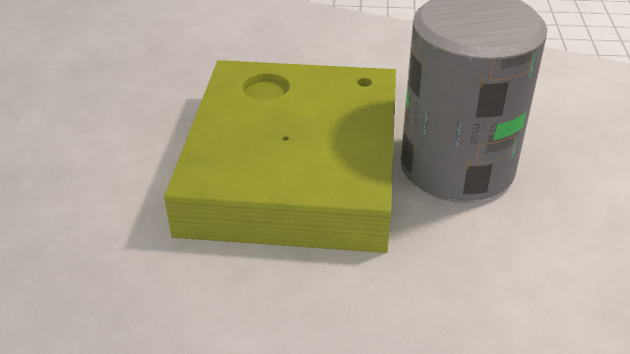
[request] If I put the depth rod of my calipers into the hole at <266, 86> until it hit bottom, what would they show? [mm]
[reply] 6 millimeters
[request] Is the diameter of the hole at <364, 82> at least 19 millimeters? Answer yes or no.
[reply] No
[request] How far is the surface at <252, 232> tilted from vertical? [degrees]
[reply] 0 deg
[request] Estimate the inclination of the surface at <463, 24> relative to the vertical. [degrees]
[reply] 90 deg
